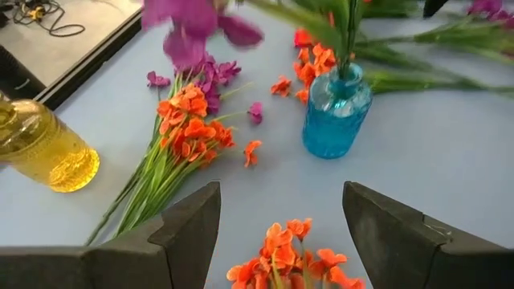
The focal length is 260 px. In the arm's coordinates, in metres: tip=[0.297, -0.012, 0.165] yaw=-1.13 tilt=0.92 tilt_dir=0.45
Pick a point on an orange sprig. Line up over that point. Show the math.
Orange sprig: at (280, 257)
Where the gripper would land: (273, 257)
Gap right in the picture ≈ 0.007 m
Gap up in the picture ≈ 0.000 m
Picture right, in the arm's axes = (cos(yaw), sin(yaw)) = (cos(-1.13), sin(-1.13)) = (0.427, -0.904)
Picture up, in the arm's axes = (-sin(yaw), cos(yaw)) = (0.904, 0.427)
Move = gap right * picture right + gap up * picture up = 0.007 * (0.427, -0.904) + 0.000 * (0.904, 0.427) = (0.003, -0.006) m
New position = tip + move = (0.297, -0.012) + (0.003, -0.006) = (0.300, -0.018) m
Distance to move = sqrt(0.003^2 + (-0.006)^2) = 0.007 m
Lined up to begin with (within 0.02 m)? 0.007 < 0.02, so yes
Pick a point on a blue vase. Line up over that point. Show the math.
Blue vase: at (336, 112)
Where the gripper would land: (273, 257)
Gap right in the picture ≈ 0.061 m
Gap up in the picture ≈ 0.120 m
Picture right, in the arm's axes = (cos(yaw), sin(yaw)) = (cos(-1.13), sin(-1.13)) = (0.427, -0.904)
Picture up, in the arm's axes = (-sin(yaw), cos(yaw)) = (0.904, 0.427)
Move = gap right * picture right + gap up * picture up = 0.061 * (0.427, -0.904) + 0.120 * (0.904, 0.427) = (0.135, -0.004) m
New position = tip + move = (0.297, -0.012) + (0.135, -0.004) = (0.432, -0.016) m
Distance to move = sqrt(0.135^2 + (-0.004)^2) = 0.135 m
Lined up to begin with (within 0.02 m)? 0.135 >= 0.02, so no
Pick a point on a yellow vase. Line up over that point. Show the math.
Yellow vase: at (40, 148)
Where the gripper would land: (273, 257)
Gap right in the picture ≈ -0.229 m
Gap up in the picture ≈ 0.093 m
Picture right, in the arm's axes = (cos(yaw), sin(yaw)) = (cos(-1.13), sin(-1.13)) = (0.427, -0.904)
Picture up, in the arm's axes = (-sin(yaw), cos(yaw)) = (0.904, 0.427)
Move = gap right * picture right + gap up * picture up = -0.229 * (0.427, -0.904) + 0.093 * (0.904, 0.427) = (-0.014, 0.247) m
New position = tip + move = (0.297, -0.012) + (-0.014, 0.247) = (0.283, 0.235) m
Distance to move = sqrt((-0.014)^2 + 0.247^2) = 0.247 m
Lined up to begin with (within 0.02 m)? 0.247 >= 0.02, so no
